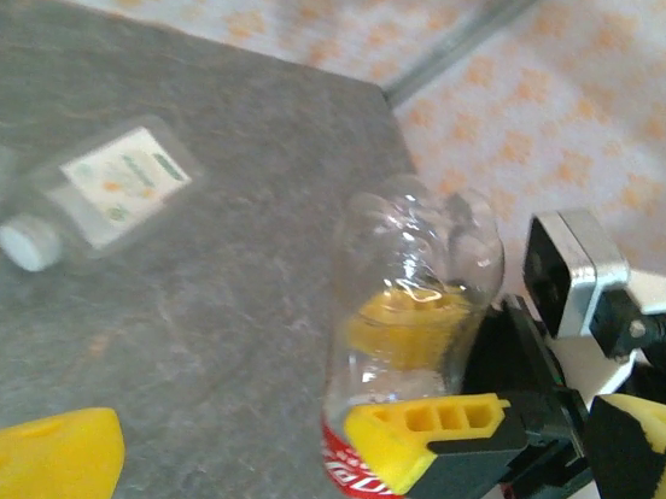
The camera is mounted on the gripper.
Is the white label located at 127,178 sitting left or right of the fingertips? Should be left.
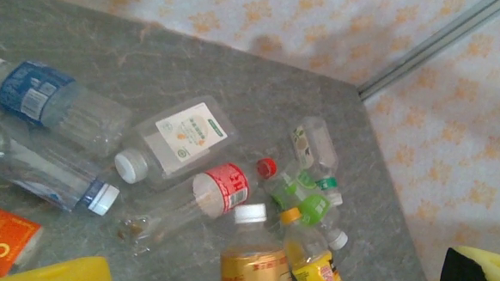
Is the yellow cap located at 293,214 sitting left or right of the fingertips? Should be right.
